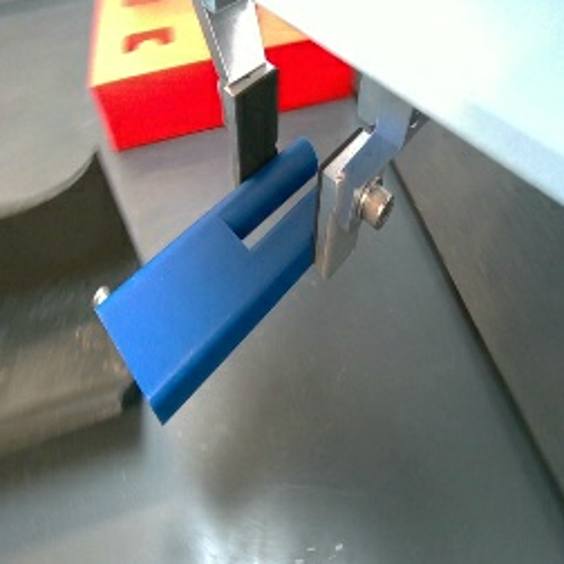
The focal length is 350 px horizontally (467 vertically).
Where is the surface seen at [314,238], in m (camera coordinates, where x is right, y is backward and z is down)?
(0.012, -0.126, -0.012)

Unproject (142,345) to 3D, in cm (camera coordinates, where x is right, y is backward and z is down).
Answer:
(-4.4, -10.8, 1.5)

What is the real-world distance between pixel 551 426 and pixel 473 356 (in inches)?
1.82

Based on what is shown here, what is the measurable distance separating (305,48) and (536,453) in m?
0.276

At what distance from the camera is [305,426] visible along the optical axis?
197 mm

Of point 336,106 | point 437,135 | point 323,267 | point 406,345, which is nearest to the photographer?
point 323,267

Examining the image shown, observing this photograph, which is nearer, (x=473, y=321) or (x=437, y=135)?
(x=473, y=321)

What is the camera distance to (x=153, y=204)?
0.282 metres

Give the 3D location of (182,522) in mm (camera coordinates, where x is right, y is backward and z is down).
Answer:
(-51, -176, 92)

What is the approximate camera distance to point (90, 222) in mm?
219

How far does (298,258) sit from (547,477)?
6.49 inches

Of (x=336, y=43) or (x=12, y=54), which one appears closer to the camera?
(x=336, y=43)

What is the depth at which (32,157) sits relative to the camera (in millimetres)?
314

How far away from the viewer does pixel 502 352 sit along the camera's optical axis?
0.661 feet

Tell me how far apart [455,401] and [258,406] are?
114 millimetres

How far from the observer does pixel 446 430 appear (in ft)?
0.638

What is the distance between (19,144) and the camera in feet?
1.063

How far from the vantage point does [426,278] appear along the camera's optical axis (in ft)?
0.795

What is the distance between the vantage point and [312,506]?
179mm

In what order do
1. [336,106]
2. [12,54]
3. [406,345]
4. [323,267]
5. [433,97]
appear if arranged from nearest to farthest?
[433,97]
[323,267]
[406,345]
[336,106]
[12,54]

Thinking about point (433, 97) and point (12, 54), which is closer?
point (433, 97)

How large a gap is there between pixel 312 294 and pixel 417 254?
0.081 metres

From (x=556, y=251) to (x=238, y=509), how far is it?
199 mm
